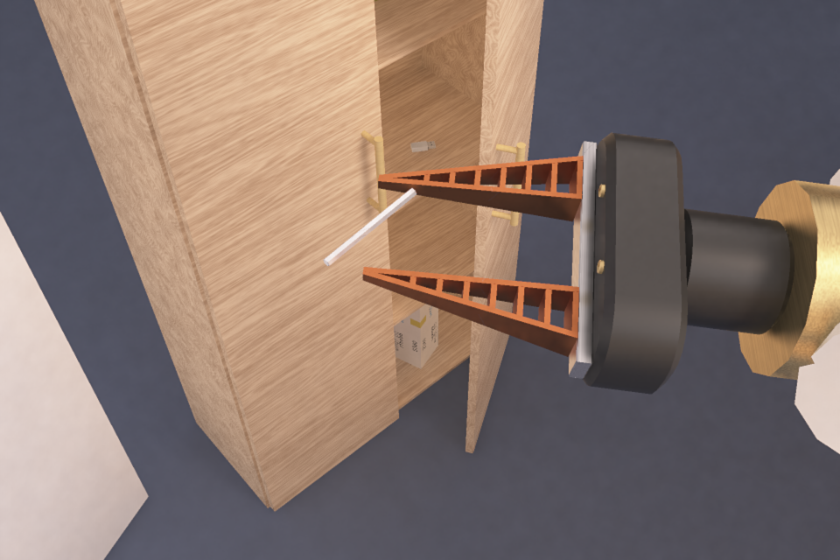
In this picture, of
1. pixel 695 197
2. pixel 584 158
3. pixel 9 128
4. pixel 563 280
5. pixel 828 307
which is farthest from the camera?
pixel 9 128

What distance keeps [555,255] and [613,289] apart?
1.61 metres

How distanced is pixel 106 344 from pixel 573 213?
1.57 m

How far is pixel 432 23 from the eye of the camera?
3.741 ft

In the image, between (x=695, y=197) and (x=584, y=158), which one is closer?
(x=584, y=158)

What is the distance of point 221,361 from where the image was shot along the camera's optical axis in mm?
1216

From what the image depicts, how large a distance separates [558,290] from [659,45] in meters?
2.23

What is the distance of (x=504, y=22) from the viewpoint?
960 millimetres

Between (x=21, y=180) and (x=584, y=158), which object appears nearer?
(x=584, y=158)

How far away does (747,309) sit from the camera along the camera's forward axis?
0.34m

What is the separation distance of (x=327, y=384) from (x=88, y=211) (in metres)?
0.91

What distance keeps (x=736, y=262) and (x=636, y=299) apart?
46 mm

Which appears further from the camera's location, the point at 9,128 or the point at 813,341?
the point at 9,128

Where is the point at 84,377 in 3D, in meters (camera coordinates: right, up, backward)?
(-0.477, -0.139, -1.277)

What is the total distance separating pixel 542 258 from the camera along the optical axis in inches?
75.13

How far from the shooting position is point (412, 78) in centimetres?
148.1

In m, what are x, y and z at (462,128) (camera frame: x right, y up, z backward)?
(0.066, 0.236, -1.397)

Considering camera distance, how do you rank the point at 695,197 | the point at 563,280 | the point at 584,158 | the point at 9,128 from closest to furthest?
the point at 584,158
the point at 563,280
the point at 695,197
the point at 9,128

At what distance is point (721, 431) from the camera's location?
162.9 centimetres

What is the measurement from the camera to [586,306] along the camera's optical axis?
0.33 m

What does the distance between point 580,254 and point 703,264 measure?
45mm

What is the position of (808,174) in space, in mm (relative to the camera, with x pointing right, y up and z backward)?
(893, 242, -2065)

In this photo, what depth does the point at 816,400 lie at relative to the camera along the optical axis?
1.125 ft
